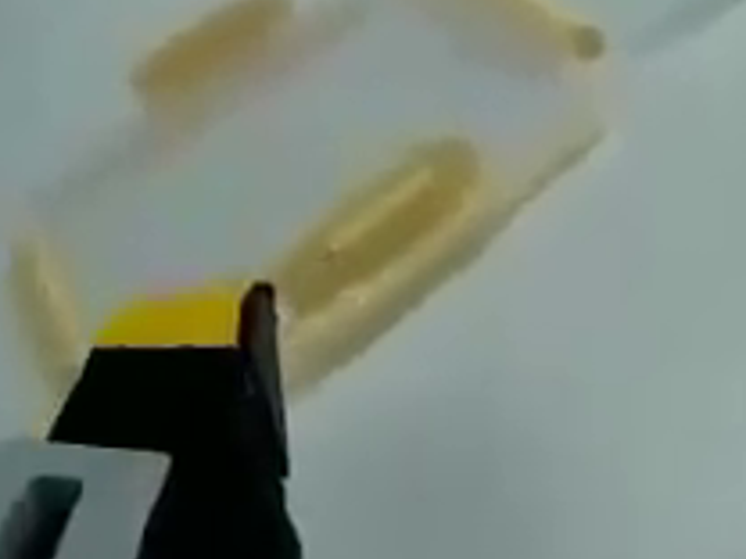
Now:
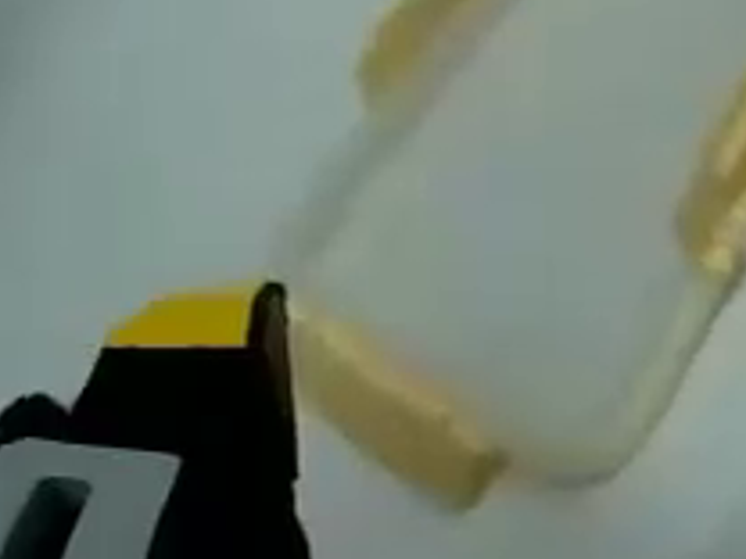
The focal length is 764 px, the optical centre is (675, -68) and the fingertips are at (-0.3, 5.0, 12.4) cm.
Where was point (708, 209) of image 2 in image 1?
[322, 278]
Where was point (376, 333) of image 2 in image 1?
[80, 292]
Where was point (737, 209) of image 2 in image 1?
[351, 288]
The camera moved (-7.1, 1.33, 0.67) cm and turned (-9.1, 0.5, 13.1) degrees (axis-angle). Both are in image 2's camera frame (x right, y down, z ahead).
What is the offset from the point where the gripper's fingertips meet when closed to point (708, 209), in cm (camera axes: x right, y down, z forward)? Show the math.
Match in image 1: (322, 278)
Lens distortion: too large to triangulate
Depth ≈ 14.7 cm
Right of the camera ≈ 0.7 cm
Down from the camera ≈ 5.6 cm
Offset = (right, down, depth) - fingertips = (0.7, 5.6, 14.7) - (-0.3, 5.0, 12.4) = (1.0, 0.6, 2.3) cm
Between the fingers? no
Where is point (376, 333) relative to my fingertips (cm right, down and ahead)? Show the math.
Match in image 1: (80, 292)
Lens distortion: too large to triangulate
Depth ≈ 16.1 cm
Right of the camera ≈ -7.5 cm
Down from the camera ≈ 10.0 cm
Offset = (right, down, depth) - fingertips = (-7.5, 10.0, 16.1) - (-0.3, 5.0, 12.4) = (-7.2, 5.0, 3.7) cm
Between the fingers? no
